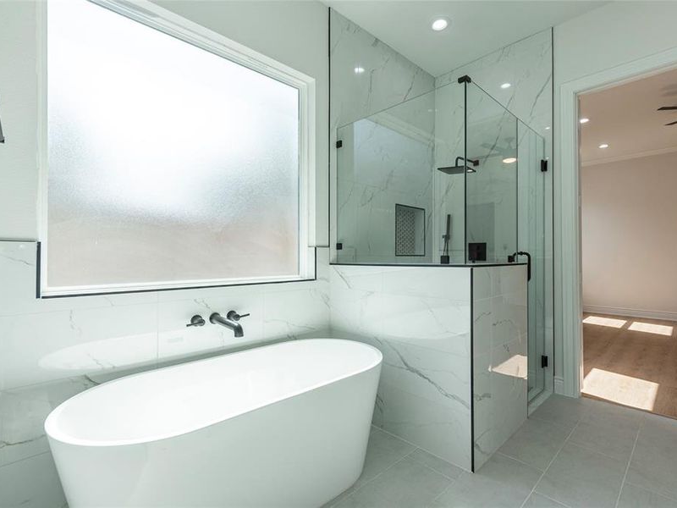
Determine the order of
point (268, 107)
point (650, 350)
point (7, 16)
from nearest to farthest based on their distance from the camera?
point (7, 16) < point (268, 107) < point (650, 350)

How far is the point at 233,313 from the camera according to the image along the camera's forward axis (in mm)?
1833

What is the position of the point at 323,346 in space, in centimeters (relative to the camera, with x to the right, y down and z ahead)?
(-9, 57, 202)

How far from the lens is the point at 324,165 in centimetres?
240

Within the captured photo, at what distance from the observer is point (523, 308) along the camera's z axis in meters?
2.11

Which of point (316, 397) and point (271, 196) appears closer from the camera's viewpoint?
point (316, 397)

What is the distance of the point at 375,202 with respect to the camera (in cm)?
251

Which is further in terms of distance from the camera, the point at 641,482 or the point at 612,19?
the point at 612,19

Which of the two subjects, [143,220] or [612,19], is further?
[612,19]

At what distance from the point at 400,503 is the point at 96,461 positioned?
3.92ft

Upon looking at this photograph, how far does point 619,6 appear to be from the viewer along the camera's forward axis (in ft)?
7.36

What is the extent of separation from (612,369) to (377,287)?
2.62 meters

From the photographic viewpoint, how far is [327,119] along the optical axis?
2.42 metres

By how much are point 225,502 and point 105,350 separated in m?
0.85

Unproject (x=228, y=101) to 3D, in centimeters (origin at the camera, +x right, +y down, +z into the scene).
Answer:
(-67, -94, 206)

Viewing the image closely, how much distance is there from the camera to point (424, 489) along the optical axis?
153cm

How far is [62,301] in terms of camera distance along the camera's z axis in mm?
1410

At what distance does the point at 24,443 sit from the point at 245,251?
1.26 m

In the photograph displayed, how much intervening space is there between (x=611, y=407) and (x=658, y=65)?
91.5 inches

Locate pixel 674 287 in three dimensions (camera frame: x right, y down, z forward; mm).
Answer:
(5323, 528, 5042)

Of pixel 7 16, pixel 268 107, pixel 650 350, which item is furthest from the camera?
pixel 650 350

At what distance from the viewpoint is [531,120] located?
2.67 metres

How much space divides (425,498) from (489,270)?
3.72 ft
